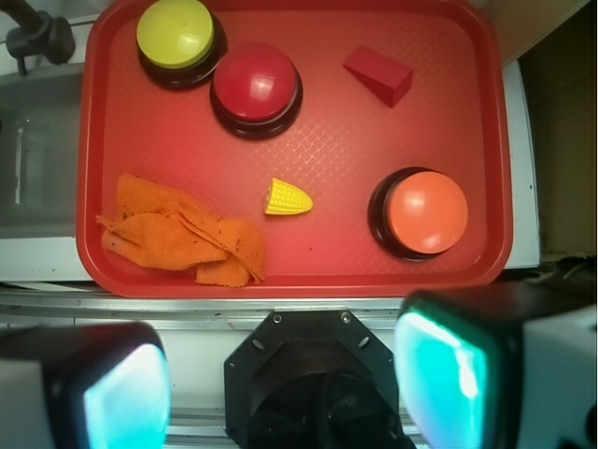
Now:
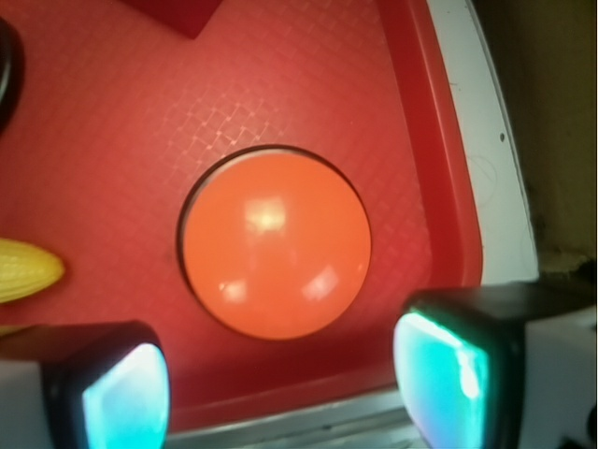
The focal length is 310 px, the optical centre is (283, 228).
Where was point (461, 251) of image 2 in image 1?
[502, 236]
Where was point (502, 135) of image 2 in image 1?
[530, 186]
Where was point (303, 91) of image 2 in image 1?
[438, 145]
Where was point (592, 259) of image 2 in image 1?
[569, 256]
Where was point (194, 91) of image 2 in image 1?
[387, 134]
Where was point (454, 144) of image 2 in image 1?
[507, 185]
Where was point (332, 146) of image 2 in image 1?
[447, 174]
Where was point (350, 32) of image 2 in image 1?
[465, 120]
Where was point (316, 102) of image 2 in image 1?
[443, 151]
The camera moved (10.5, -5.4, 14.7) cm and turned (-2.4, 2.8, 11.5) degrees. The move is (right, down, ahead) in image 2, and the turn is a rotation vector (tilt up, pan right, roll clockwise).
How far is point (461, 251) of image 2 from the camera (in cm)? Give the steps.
In image 1: (502, 236)
Lens distortion: too large to triangulate
Depth ≈ 13.6 cm
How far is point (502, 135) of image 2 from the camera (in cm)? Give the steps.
In image 1: (530, 186)
Lens distortion: too large to triangulate
Depth ≈ 15.5 cm
